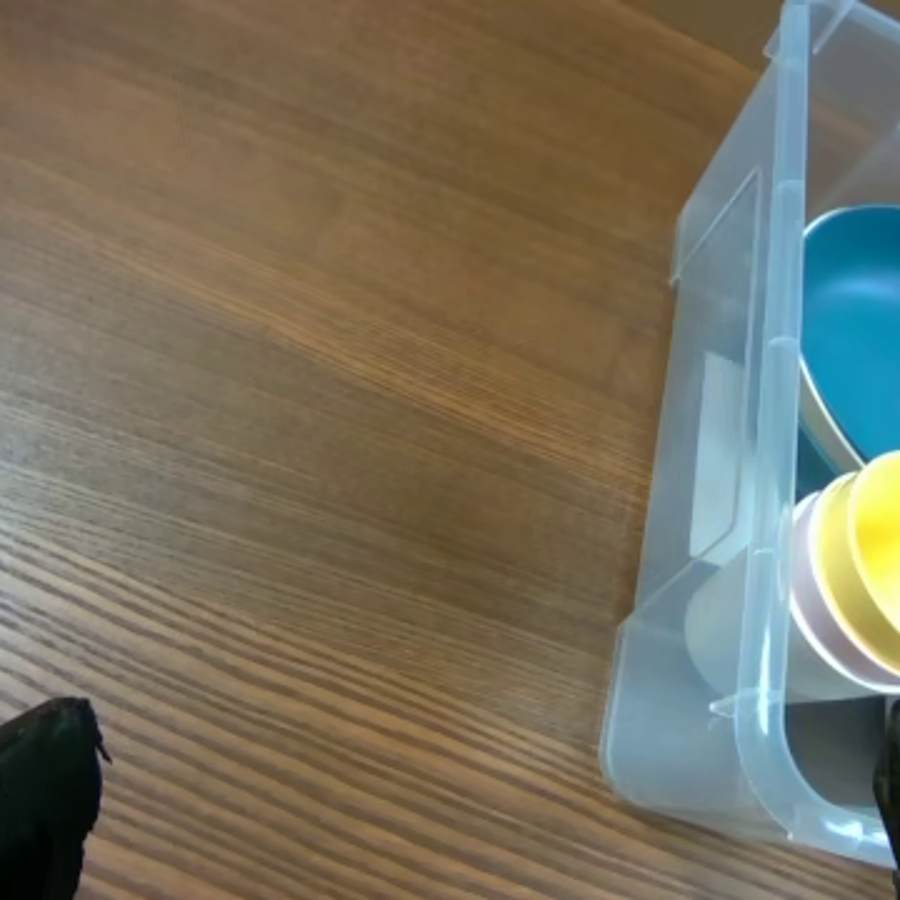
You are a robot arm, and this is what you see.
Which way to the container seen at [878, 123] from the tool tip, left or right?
Right.
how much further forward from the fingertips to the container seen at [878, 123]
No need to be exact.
0.39 meters.
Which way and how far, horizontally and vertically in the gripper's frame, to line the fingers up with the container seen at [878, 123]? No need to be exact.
Right 0.21 meters; up 0.04 meters.
